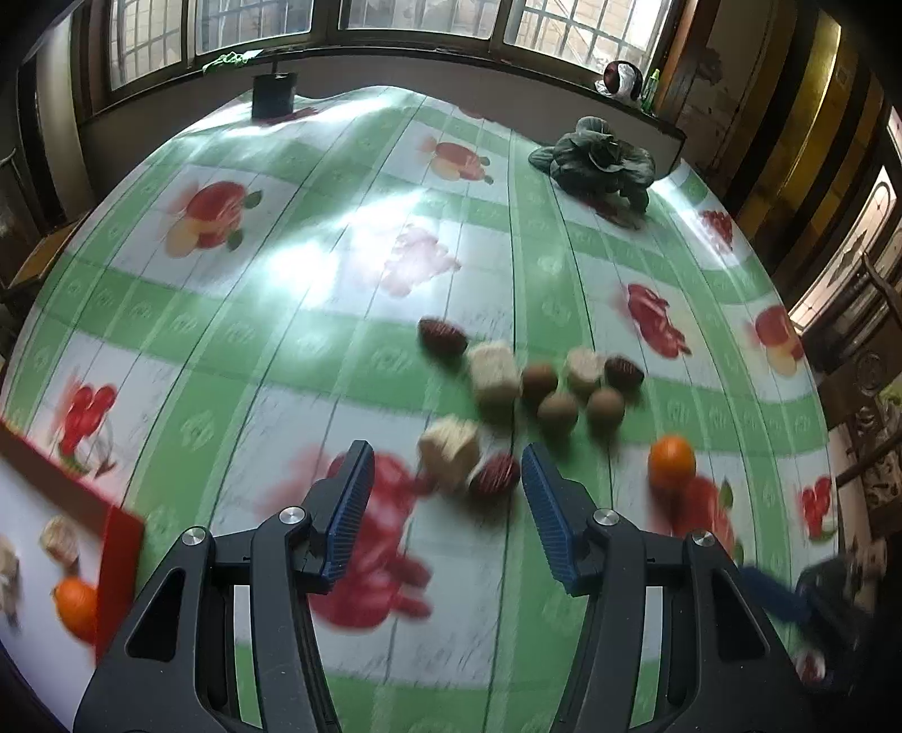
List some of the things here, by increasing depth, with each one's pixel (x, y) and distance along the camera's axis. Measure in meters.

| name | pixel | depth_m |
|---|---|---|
| beige nougat chunk | [449, 449] | 0.146 |
| brown round nut | [501, 472] | 0.155 |
| orange tangerine | [671, 459] | 0.161 |
| brown round nut | [558, 413] | 0.176 |
| beige nougat chunk | [494, 375] | 0.177 |
| brown round nut | [605, 408] | 0.182 |
| brown round nut | [538, 380] | 0.186 |
| brown round nut | [442, 338] | 0.200 |
| beige nougat chunk | [584, 366] | 0.202 |
| brown round nut | [622, 374] | 0.207 |
| dark green leafy vegetable | [589, 161] | 0.366 |

